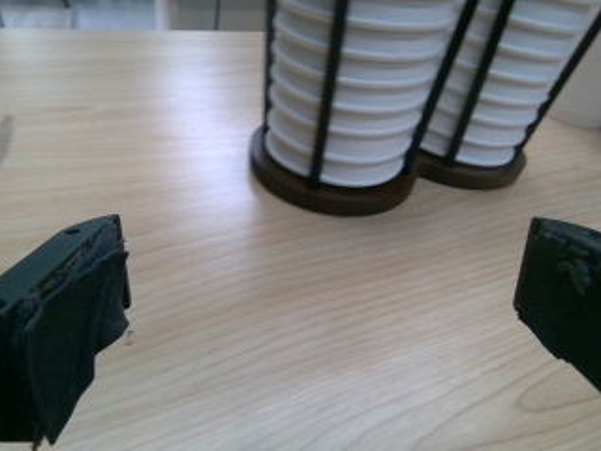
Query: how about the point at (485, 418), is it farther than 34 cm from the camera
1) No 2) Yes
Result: 1
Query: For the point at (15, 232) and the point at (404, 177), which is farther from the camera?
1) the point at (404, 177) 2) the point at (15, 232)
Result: 1
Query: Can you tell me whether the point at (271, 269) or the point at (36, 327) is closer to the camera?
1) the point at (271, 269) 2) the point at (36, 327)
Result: 2
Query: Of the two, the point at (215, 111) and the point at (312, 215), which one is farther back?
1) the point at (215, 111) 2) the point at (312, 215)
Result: 1
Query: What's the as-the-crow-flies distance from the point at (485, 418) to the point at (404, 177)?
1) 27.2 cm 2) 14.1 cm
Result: 2
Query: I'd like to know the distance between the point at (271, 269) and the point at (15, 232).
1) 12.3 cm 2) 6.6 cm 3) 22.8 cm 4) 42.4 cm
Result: 1
